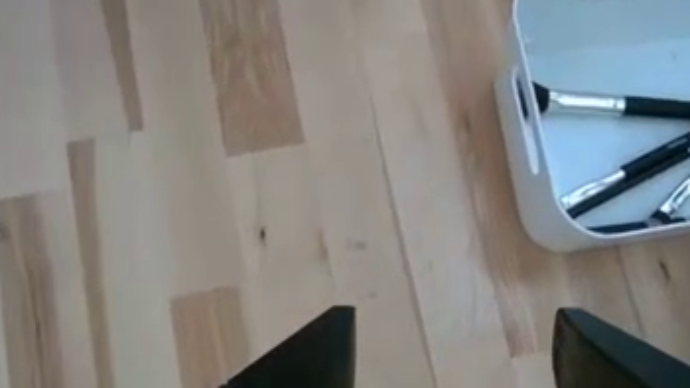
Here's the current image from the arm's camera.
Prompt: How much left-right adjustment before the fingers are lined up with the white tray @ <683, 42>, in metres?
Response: right 0.170

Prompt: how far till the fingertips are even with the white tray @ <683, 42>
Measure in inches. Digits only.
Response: 12.7

